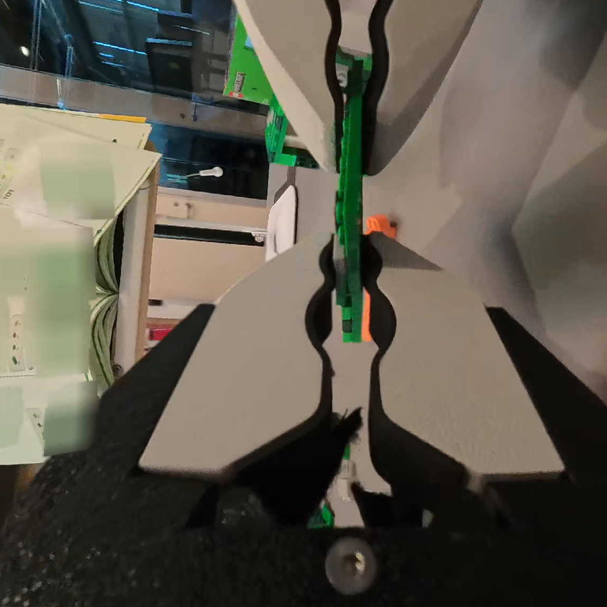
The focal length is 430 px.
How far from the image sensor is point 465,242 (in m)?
0.166

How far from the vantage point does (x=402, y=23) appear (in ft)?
0.332

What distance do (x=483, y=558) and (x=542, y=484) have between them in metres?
0.017

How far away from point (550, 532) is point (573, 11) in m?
0.141

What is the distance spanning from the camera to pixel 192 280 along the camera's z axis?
389.3 centimetres

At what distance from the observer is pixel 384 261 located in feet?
0.360

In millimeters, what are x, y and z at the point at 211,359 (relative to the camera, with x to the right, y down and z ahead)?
(-17, 10, 85)

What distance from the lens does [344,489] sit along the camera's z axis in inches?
10.96

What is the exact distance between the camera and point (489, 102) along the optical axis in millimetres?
152

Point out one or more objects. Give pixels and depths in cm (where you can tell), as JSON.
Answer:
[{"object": "open instruction booklet", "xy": [46, 281]}, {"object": "thin green lego plate", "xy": [349, 198], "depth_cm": 10.1}, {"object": "green box", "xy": [248, 66]}]

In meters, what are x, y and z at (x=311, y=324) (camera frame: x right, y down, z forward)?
(0.002, 0.004, 0.094)

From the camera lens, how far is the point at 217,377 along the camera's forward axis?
8.1cm

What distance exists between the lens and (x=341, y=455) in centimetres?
28.1
